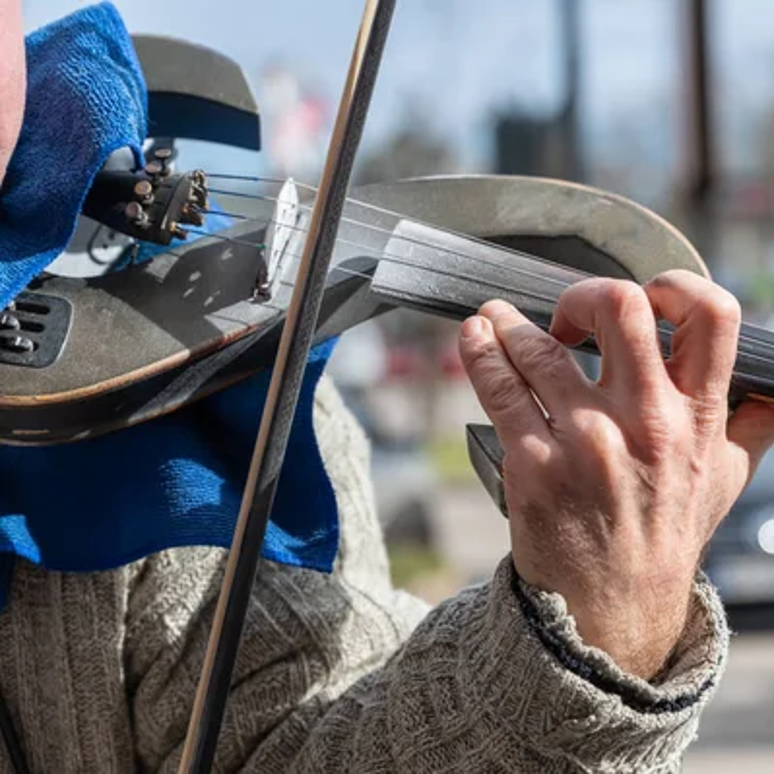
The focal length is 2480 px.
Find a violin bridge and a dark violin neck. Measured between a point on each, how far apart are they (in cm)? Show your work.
Violin bridge: at (278, 243), depth ≈ 89.6 cm
Dark violin neck: at (757, 361), depth ≈ 84.7 cm
Gap across the image ≈ 17.5 cm
Depth gap = 89.6 - 84.7 = 4.9 cm
Distance = sqrt(gap across the image^2 + depth gap^2) = sqrt(17.5^2 + 4.9^2) = 18.2 cm
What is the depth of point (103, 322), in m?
0.887
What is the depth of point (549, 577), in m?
0.793
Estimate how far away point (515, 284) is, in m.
0.886
